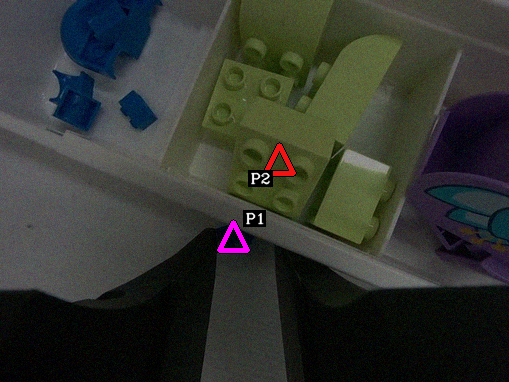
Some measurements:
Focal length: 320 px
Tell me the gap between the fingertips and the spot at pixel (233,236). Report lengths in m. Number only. 0.006
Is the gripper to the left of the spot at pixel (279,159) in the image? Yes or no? yes
